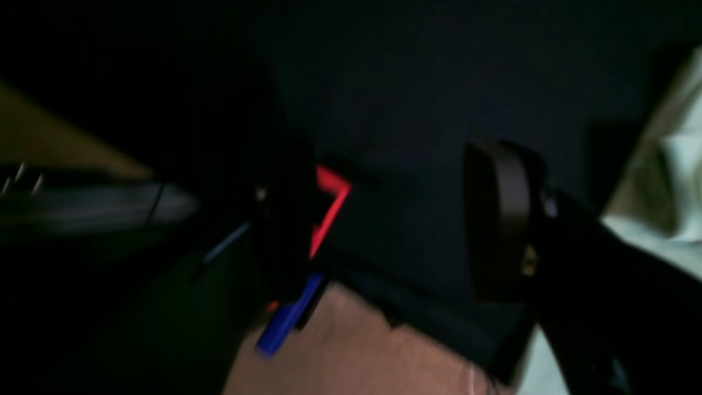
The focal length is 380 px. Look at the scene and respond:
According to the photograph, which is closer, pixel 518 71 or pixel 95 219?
pixel 518 71

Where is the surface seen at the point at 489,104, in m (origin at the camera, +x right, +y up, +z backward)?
(0.082, 0.055, -0.216)

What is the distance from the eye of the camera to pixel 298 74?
265mm

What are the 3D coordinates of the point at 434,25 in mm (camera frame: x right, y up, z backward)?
(52, 106, -227)

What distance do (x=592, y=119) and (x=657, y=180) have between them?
0.04 m

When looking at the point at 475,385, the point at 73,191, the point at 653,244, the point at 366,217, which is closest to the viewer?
the point at 653,244

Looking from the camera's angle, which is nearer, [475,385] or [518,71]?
[518,71]

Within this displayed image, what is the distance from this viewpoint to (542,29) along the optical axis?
0.663 feet

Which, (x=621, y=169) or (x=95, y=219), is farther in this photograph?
(x=95, y=219)

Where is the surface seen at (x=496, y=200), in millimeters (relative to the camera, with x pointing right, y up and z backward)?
(31, -1, -78)

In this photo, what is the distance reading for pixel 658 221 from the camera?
0.18 m

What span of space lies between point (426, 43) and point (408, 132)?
0.06 metres

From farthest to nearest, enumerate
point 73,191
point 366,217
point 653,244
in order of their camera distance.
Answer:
1. point 73,191
2. point 366,217
3. point 653,244

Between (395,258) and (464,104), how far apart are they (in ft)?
0.35

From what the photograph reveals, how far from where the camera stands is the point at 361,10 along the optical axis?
0.24 metres

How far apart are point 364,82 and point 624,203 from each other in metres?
0.17

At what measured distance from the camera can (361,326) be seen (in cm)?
104.1

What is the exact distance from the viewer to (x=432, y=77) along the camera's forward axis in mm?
229

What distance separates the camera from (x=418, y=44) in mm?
232

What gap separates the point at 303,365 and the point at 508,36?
1.09 metres

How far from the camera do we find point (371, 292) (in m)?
0.25

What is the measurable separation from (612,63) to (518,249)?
0.17m

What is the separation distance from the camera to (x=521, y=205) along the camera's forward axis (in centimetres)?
7.5
